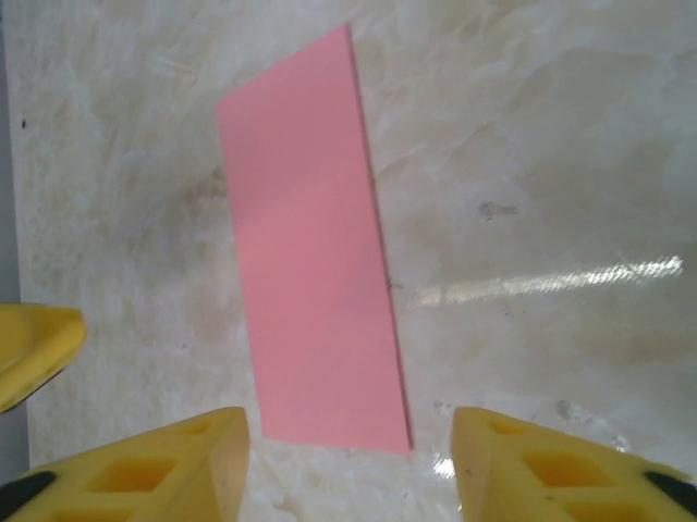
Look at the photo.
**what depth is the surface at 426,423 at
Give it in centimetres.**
17.1 centimetres

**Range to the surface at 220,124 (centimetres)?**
26.2 centimetres

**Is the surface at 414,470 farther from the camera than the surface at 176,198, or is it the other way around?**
The surface at 176,198

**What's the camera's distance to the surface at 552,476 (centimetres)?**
7.1 centimetres

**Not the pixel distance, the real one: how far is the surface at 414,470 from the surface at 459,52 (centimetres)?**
16.6 centimetres

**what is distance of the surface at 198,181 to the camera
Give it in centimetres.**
27.8 centimetres

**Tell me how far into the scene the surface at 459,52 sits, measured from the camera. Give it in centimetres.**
16.1 centimetres

